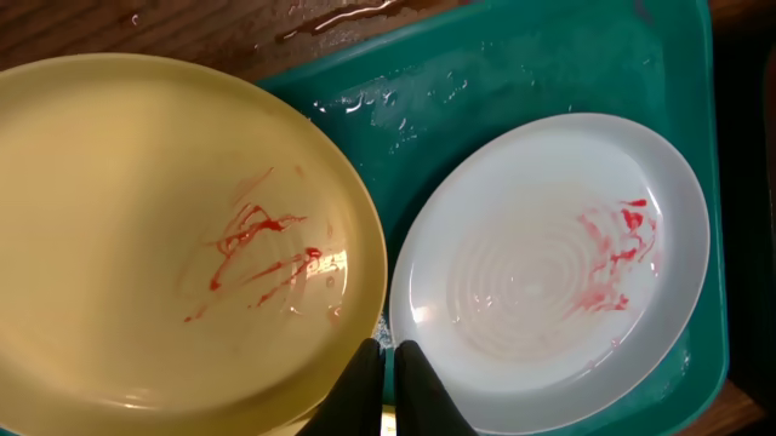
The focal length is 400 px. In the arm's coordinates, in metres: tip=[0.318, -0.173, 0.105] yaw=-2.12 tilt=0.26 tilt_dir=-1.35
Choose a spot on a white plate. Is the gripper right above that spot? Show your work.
White plate: pixel (545, 244)
Where the gripper would land: (350, 236)
Gap right in the picture ≈ 0.109 m
Gap up in the picture ≈ -0.014 m
Picture right, in the arm's axes = (cos(yaw), sin(yaw)) = (cos(-2.12), sin(-2.12)) = (-0.522, -0.853)
Picture up, in the arm's axes = (-sin(yaw), cos(yaw)) = (0.853, -0.522)
Move = gap right × picture right + gap up × picture up = 0.109 × (-0.522, -0.853) + (-0.014) × (0.853, -0.522) = (-0.069, -0.086) m
Target = tip + move = (0.318, -0.173) + (-0.069, -0.086) = (0.249, -0.259) m
Distance to move = √((-0.069)² + (-0.086)²) = 0.110 m
Lined up (within 0.02 m)? 0.110 ≥ 0.02, so no
